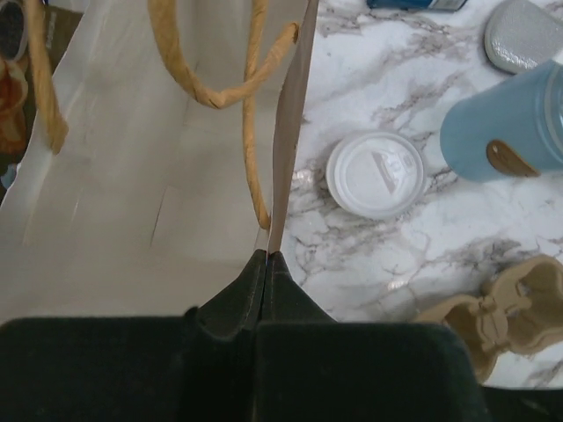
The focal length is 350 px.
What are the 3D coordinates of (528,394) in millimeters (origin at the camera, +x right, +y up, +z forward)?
(188, -138, 262)

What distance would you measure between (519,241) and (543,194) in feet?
0.223

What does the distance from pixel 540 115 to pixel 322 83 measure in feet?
0.703

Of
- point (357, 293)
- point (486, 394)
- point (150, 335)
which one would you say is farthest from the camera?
point (357, 293)

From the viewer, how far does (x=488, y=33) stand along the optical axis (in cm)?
40.9

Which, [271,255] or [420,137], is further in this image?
[420,137]

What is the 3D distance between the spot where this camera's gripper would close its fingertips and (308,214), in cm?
25.1

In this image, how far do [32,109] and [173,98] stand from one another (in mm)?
125

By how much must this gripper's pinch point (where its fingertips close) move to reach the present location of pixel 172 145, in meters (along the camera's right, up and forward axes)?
(-0.106, 0.089, 0.198)

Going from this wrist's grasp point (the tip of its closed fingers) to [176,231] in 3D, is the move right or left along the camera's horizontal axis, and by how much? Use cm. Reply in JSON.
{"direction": "left", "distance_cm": 10.4}

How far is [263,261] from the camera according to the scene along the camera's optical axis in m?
0.128

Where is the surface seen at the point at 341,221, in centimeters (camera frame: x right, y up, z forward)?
(6.7, -0.7, 40.2)

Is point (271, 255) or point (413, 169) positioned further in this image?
point (413, 169)

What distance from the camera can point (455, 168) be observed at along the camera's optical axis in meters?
0.411

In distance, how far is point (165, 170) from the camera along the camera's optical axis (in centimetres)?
34.7

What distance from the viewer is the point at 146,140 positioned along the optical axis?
317 mm

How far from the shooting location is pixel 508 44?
40.8cm

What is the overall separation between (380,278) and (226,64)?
11.36 inches

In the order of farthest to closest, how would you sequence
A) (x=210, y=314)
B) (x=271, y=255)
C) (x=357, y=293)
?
(x=357, y=293)
(x=271, y=255)
(x=210, y=314)

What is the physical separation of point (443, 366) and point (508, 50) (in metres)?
0.502

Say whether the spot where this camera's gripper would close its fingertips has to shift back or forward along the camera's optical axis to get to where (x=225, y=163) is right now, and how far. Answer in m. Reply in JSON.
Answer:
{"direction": "forward", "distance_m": 0.217}

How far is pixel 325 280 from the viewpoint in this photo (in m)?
0.402

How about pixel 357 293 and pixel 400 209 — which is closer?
pixel 400 209

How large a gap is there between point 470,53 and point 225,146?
321 mm

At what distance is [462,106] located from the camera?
1.287 ft

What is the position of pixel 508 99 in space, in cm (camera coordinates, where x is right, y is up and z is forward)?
(20.8, 10.7, 31.5)

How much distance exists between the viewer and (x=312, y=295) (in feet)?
1.313
